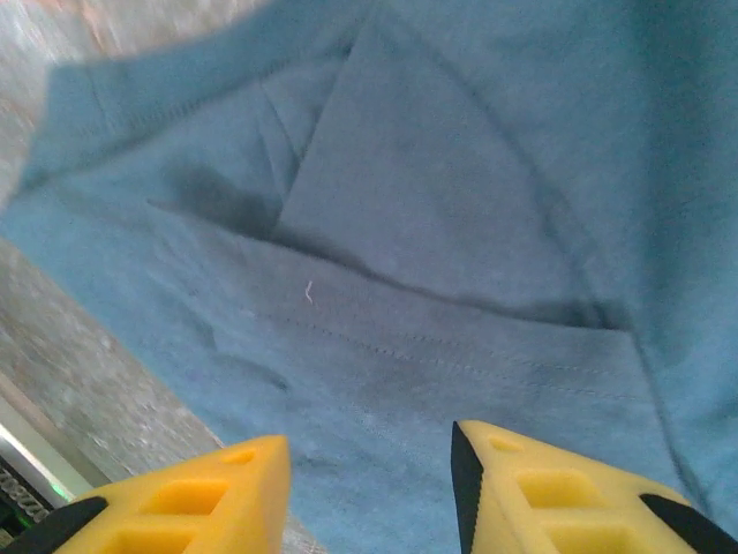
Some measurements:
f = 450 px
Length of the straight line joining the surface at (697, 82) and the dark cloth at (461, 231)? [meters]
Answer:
0.075 meters
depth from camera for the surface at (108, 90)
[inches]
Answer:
5.3 inches
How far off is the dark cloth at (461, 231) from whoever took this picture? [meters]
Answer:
0.140 meters
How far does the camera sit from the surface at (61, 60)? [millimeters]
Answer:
140 millimeters
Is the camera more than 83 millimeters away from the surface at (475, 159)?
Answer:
yes
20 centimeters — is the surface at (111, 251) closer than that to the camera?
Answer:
yes
